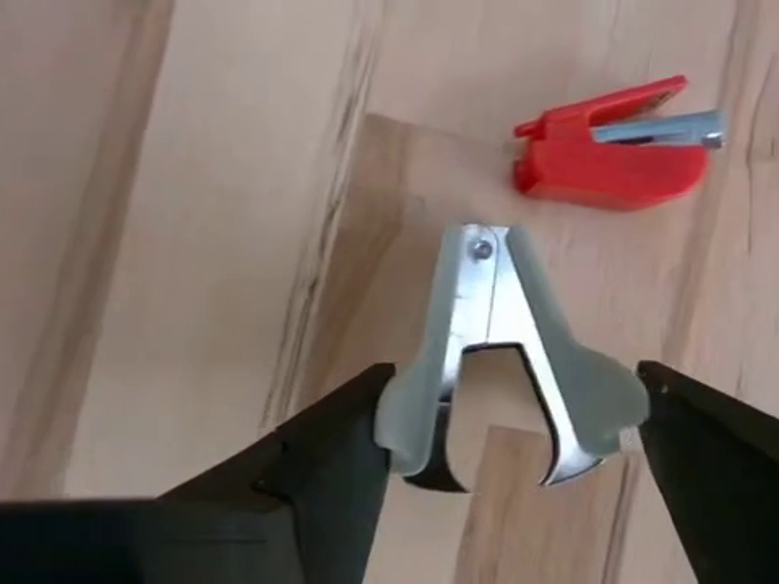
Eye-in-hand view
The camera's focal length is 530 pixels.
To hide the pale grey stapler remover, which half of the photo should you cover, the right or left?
right
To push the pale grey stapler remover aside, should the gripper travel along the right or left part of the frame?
right
